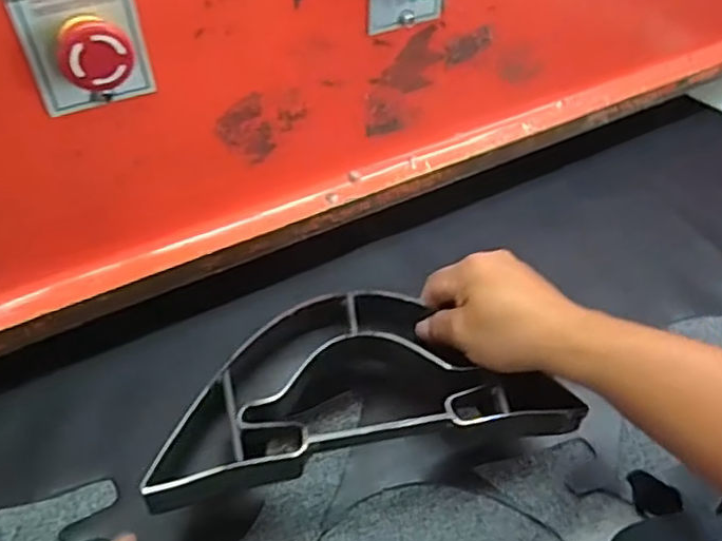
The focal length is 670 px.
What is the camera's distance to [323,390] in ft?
1.67

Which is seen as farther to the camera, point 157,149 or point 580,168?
point 580,168

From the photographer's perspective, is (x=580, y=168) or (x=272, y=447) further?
(x=580, y=168)

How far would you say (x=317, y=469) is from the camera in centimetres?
46.3

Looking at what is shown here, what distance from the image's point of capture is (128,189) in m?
0.51

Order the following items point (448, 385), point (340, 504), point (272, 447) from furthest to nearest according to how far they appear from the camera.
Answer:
point (448, 385) > point (340, 504) > point (272, 447)

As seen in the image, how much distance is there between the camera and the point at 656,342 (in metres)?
0.36

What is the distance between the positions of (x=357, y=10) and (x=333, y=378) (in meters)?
0.26

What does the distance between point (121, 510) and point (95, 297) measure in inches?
5.69

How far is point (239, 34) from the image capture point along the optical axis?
423mm

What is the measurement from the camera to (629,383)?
36.6 cm

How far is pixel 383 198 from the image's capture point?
1.851ft

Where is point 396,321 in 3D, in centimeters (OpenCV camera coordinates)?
(2.7, 3.7, 49.6)

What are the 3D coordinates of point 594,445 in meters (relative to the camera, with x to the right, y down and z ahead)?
(0.170, 0.128, 0.478)

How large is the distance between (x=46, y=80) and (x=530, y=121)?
1.320 ft

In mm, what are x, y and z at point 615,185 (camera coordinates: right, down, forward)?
(264, -88, 678)

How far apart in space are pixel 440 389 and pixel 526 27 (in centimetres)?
30.1

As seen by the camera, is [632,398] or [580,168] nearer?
[632,398]

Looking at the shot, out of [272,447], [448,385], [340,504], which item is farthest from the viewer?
[448,385]

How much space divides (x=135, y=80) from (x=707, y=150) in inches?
23.27

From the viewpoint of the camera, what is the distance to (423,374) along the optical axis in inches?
19.71

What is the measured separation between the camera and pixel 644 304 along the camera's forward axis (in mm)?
584

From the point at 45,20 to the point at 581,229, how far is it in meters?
0.48
